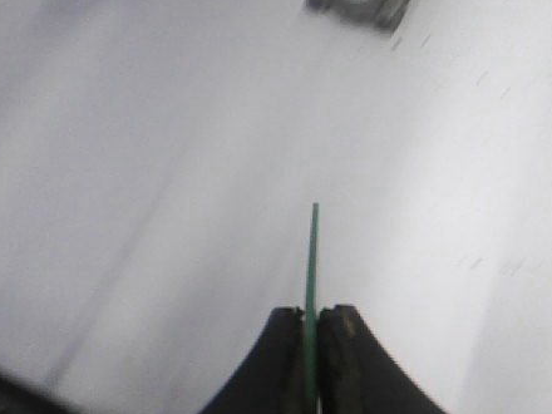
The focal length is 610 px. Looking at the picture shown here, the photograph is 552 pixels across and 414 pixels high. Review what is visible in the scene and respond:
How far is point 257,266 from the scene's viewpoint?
11.37 inches

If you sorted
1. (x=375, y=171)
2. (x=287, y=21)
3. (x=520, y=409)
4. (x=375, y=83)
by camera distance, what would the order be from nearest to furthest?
(x=520, y=409) < (x=375, y=171) < (x=375, y=83) < (x=287, y=21)

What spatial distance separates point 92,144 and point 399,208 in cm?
16.9

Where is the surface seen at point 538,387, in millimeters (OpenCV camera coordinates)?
(105, 72, 241)

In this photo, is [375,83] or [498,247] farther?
[375,83]

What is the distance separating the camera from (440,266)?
270 mm

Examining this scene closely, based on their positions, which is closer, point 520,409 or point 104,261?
point 520,409

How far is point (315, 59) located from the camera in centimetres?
33.0

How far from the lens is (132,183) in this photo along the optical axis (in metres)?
0.32

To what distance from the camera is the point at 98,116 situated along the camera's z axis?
13.60 inches

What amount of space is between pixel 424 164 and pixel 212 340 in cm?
12.9

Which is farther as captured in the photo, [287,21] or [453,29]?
[287,21]

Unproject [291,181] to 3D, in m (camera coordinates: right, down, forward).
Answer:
(0.008, -0.013, 0.303)

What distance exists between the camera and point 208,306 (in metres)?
0.29

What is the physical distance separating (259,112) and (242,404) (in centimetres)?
25.1

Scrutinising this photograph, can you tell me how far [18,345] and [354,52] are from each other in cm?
22.1

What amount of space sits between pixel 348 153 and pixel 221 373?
12.0 centimetres

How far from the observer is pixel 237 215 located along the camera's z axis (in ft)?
0.99

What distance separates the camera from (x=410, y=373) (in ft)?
0.83

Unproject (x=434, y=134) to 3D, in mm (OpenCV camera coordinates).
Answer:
(78, -35, 297)

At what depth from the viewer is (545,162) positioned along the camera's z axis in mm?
279

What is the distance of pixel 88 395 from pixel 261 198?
11.8cm

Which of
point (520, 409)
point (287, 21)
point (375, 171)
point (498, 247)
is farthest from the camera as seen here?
point (287, 21)
